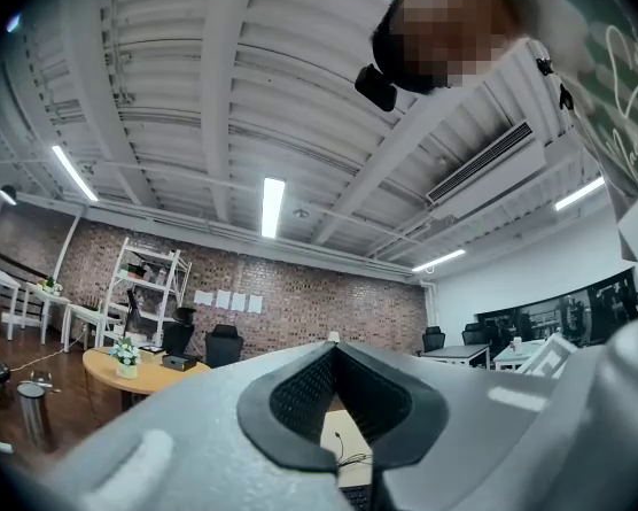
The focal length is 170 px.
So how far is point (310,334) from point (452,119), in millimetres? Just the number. 3511
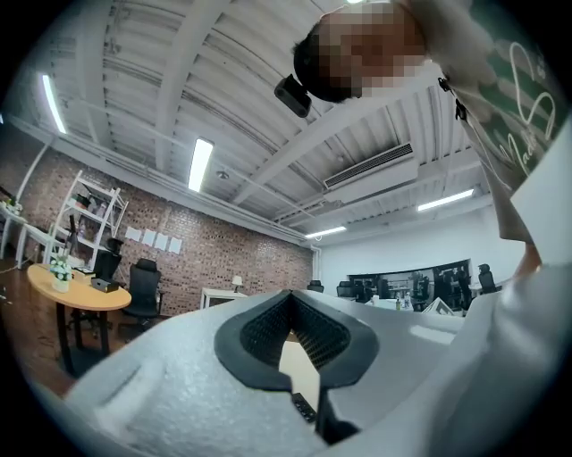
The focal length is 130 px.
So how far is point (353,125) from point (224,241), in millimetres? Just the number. 3170
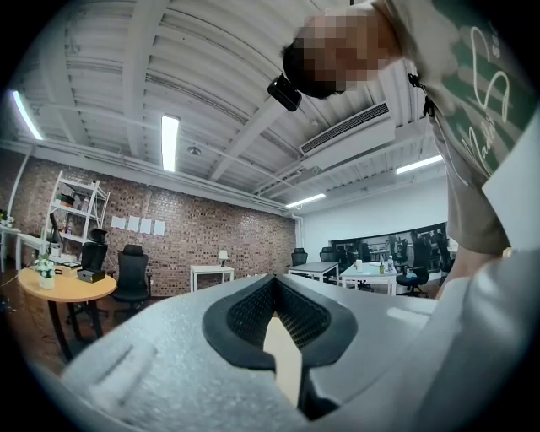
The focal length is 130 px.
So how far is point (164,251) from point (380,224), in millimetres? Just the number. 5201
